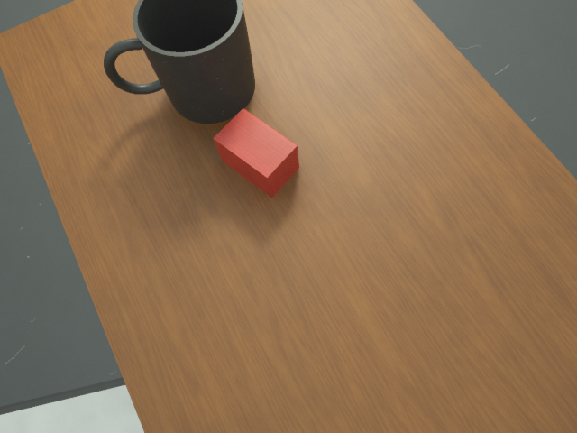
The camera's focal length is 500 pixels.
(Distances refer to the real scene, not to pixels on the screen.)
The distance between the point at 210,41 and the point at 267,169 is 17.7 cm.
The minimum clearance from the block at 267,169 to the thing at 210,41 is 2.4 cm.
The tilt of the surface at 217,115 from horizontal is 87°.
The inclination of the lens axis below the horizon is 66°.
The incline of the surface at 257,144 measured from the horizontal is 0°.
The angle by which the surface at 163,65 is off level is 89°.
